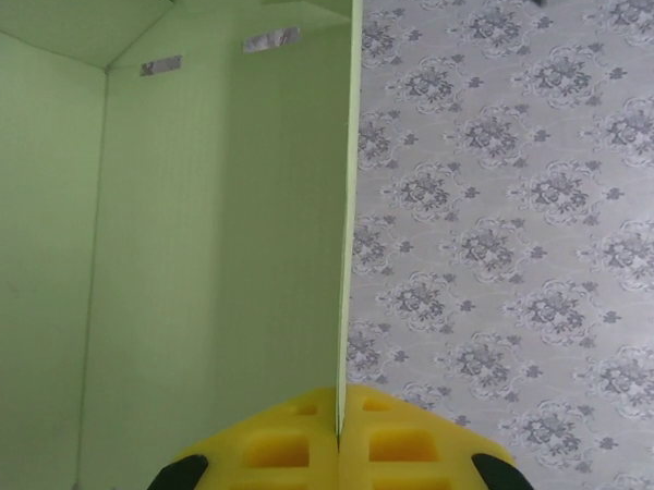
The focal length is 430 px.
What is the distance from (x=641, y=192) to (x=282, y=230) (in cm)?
41.3

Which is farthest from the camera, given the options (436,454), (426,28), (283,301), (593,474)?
(426,28)

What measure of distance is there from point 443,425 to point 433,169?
1.330 feet

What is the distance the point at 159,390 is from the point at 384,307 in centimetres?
34.3

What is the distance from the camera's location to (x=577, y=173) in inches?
16.10

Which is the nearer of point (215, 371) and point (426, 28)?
point (215, 371)

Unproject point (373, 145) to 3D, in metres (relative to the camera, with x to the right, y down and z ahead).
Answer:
(0.051, -0.110, 0.471)

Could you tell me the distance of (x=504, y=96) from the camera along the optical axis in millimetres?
433

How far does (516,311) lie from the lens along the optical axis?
418 millimetres

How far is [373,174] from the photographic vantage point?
469 millimetres

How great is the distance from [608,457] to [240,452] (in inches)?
17.87

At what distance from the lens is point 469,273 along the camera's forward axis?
17.05 inches

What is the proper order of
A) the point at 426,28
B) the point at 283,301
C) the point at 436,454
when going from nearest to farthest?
1. the point at 436,454
2. the point at 283,301
3. the point at 426,28

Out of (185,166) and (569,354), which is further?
(569,354)

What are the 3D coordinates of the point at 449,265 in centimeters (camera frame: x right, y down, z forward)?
(12.7, 2.1, 43.9)

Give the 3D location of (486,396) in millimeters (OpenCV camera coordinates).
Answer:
(160, 152, 421)

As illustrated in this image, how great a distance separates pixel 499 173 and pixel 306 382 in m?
0.380

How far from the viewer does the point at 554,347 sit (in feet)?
1.331

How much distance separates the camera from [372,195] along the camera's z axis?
1.533ft

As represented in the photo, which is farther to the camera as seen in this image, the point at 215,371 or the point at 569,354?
the point at 569,354

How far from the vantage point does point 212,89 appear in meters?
0.126

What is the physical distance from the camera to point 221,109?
0.125m

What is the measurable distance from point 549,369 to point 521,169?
19.9 centimetres
